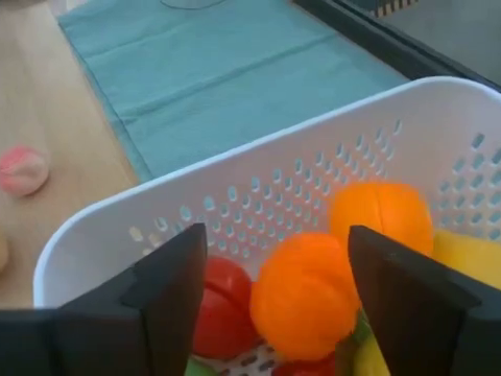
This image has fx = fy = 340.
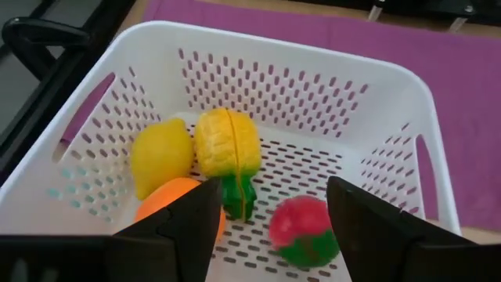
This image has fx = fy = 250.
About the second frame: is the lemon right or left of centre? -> left
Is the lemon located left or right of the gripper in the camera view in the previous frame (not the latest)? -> right
